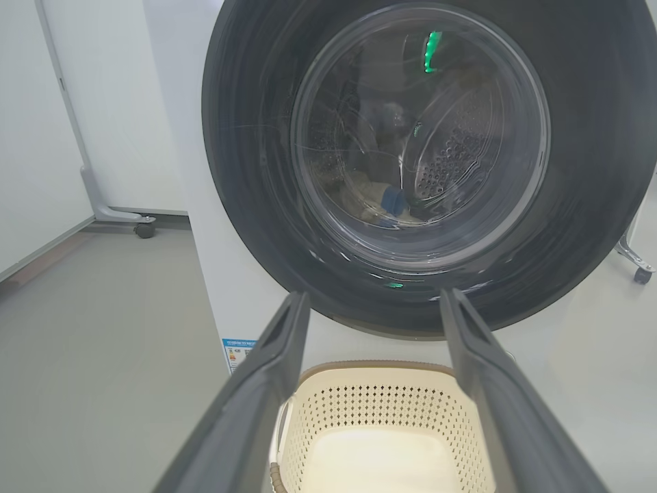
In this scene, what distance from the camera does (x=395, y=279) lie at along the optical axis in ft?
1.490

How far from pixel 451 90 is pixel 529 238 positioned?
8.15 inches

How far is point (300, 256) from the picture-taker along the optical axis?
454mm

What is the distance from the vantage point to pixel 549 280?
0.365m

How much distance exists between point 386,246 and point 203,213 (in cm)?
25.7

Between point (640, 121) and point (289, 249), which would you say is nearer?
point (640, 121)

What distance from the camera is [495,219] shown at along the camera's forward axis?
0.440 metres

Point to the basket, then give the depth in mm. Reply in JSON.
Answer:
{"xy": [376, 407], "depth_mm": 530}

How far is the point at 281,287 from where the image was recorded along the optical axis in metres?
0.523

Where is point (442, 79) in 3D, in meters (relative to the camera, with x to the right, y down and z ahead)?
(0.137, -0.202, 0.395)

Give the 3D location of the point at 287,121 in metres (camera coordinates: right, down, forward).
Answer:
(-0.048, -0.151, 0.420)

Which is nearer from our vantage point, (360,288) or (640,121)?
(640,121)

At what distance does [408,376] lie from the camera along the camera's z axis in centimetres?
49.7

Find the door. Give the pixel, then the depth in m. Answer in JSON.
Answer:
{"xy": [601, 157], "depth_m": 0.324}

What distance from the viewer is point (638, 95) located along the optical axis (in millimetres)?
277

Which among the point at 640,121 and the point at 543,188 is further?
the point at 543,188

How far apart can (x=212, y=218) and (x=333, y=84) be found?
0.787 feet

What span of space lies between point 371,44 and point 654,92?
286 millimetres

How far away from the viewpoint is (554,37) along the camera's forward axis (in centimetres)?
31.7
